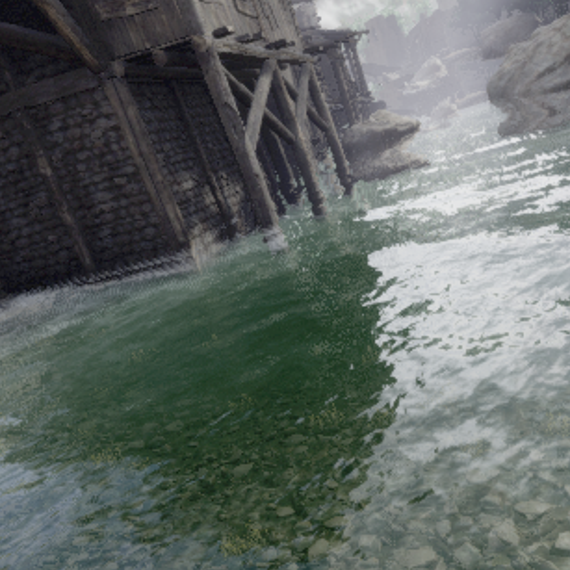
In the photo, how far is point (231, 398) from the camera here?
23.5ft

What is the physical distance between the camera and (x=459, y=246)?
11068 mm

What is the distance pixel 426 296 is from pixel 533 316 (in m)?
2.20

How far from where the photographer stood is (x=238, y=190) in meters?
19.9

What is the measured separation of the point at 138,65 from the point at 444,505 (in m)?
14.0

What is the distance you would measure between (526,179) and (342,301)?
27.0 ft

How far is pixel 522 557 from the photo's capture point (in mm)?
3240

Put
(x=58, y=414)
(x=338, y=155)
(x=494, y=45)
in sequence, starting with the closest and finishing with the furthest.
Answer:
(x=58, y=414)
(x=338, y=155)
(x=494, y=45)

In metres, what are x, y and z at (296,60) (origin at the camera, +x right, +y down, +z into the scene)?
(0.61, -7.09, 21.54)

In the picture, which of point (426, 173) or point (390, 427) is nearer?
point (390, 427)

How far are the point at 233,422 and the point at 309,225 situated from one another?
11.6 metres

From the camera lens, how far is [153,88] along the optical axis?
1674 cm

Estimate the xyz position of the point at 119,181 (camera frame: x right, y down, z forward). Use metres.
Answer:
(-3.73, -2.26, 15.84)

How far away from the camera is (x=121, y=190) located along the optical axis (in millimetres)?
15900

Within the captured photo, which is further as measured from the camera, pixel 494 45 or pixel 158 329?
pixel 494 45

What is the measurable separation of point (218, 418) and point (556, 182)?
10.6 metres

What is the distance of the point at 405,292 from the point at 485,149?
15563 mm

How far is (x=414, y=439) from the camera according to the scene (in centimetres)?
507

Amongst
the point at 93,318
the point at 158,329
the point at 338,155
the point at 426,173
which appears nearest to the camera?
the point at 158,329

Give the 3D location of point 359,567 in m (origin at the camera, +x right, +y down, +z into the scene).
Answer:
(0.49, 1.90, 3.71)

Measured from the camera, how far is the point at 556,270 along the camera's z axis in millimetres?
8174

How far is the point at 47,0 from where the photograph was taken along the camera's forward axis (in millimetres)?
14110

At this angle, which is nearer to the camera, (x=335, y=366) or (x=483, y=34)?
(x=335, y=366)
